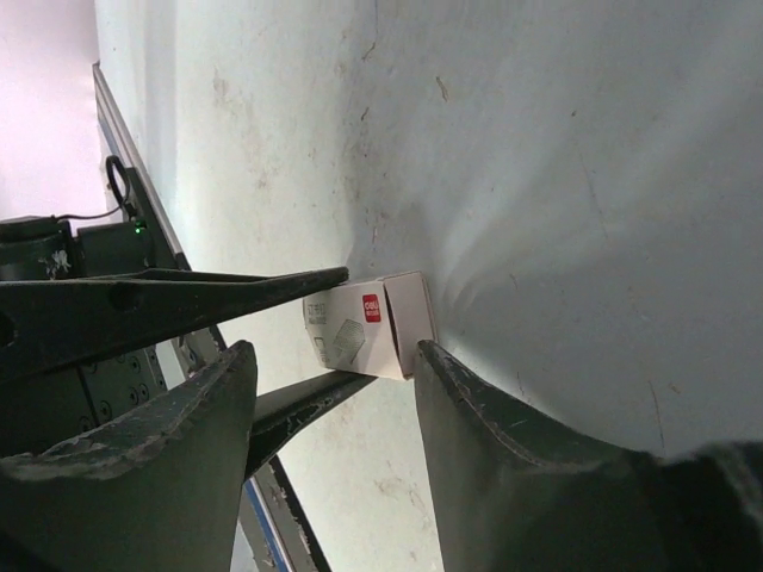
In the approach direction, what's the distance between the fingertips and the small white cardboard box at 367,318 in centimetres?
1.2 cm
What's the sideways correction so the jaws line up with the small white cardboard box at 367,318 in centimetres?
right: 1.1 cm
